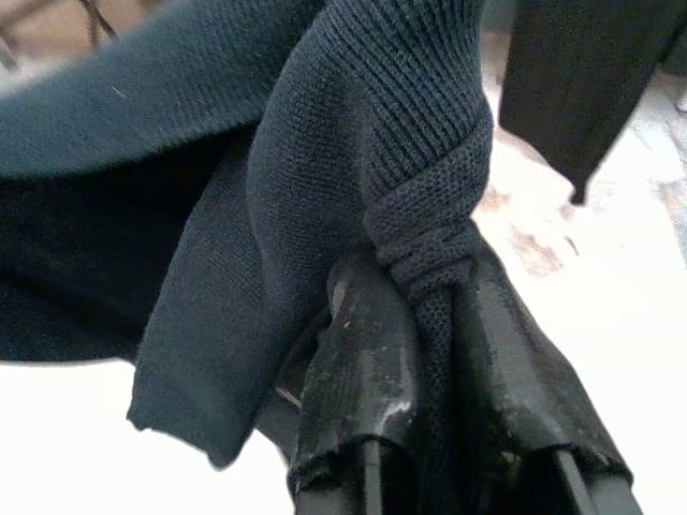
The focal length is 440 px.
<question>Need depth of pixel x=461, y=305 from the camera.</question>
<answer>Roughly 6.5cm.</answer>
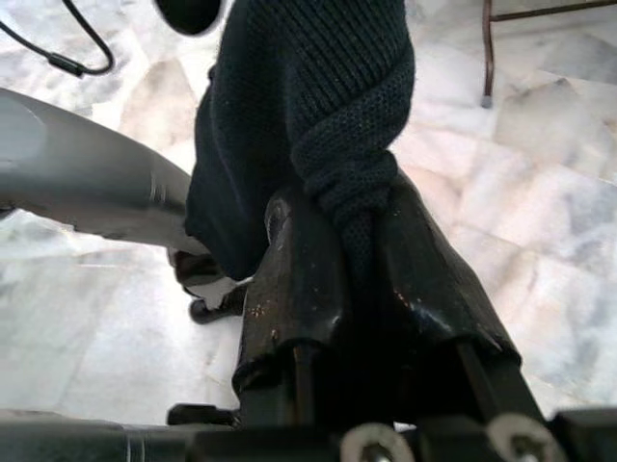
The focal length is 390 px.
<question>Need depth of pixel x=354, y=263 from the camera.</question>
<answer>Roughly 6.2cm.</answer>
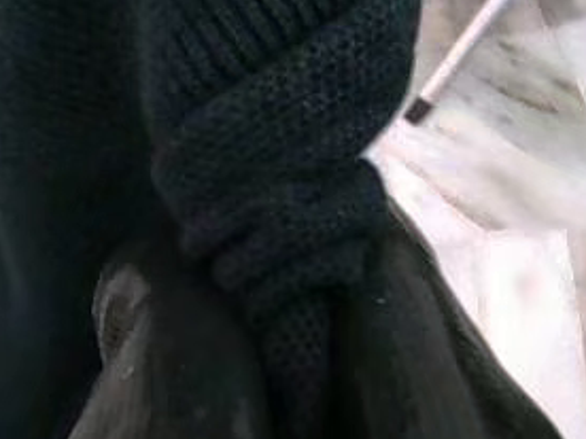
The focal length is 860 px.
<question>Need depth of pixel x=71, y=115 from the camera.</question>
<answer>Roughly 9.1cm.</answer>
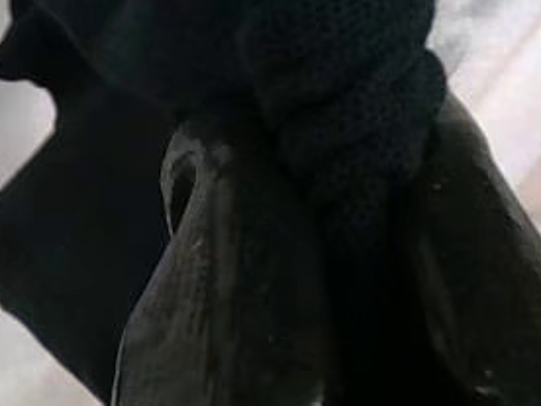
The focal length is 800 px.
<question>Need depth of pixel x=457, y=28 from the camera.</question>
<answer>Roughly 95.7cm.</answer>
